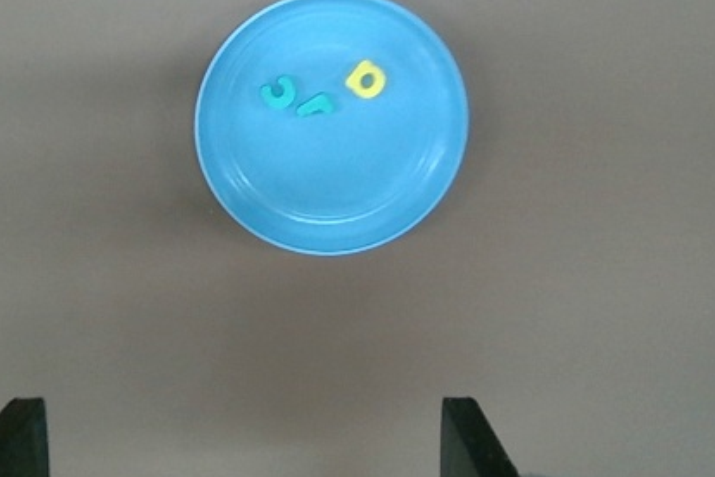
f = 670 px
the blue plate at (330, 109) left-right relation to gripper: right
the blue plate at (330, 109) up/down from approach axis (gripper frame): up by 7 cm
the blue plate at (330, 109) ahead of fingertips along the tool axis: 34 cm
